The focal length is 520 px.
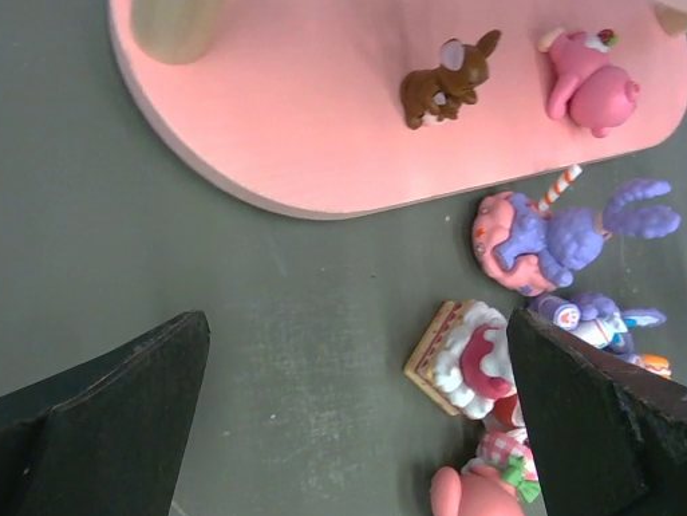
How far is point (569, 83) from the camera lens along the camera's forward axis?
28.9 cm

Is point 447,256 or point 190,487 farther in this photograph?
point 447,256

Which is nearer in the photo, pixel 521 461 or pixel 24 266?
pixel 24 266

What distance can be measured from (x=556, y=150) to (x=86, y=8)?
0.249m

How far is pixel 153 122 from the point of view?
8.32 inches

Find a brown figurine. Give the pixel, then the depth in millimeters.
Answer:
(449, 81), 229 millimeters

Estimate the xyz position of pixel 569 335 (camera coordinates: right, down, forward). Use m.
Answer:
(0.052, 0.018, 0.119)

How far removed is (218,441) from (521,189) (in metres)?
0.225

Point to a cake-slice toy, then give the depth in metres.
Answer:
(466,359), 0.236 metres

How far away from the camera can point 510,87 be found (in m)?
0.289

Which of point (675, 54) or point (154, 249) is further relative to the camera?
point (675, 54)

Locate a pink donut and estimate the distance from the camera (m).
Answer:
[493,227], 0.279 m

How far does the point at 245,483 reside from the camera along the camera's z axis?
222 mm

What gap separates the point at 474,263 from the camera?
0.295 meters

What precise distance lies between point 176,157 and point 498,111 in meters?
0.170

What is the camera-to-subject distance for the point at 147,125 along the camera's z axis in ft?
0.746

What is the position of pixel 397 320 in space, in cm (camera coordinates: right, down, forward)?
(2.7, 3.2, 26.7)

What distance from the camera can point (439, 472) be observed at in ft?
0.801

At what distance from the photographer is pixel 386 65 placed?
0.253 m

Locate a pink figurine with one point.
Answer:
(591,81)

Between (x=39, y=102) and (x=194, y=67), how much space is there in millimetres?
64
